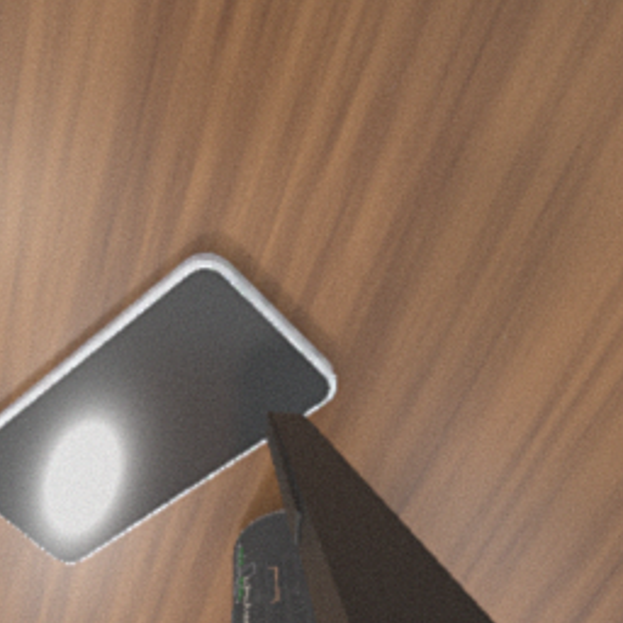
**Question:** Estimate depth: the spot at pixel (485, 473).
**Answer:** 25.3 cm

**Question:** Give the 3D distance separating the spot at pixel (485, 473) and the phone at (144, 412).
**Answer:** 12.7 cm

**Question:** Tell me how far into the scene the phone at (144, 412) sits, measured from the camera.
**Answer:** 21.6 cm

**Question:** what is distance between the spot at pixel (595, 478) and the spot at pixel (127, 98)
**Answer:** 21.4 cm

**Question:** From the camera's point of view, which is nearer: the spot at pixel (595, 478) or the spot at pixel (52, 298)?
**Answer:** The spot at pixel (52, 298)

